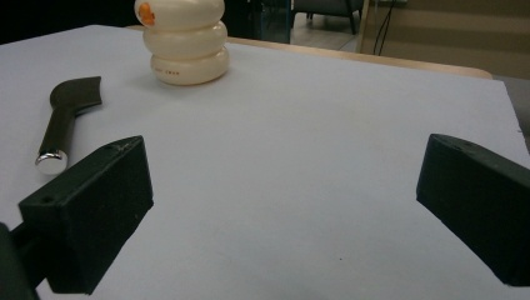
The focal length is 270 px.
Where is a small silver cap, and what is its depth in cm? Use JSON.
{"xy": [50, 160], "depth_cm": 20.0}
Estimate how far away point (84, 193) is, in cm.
6.0
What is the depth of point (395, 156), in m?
0.213
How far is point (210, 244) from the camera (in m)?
0.157
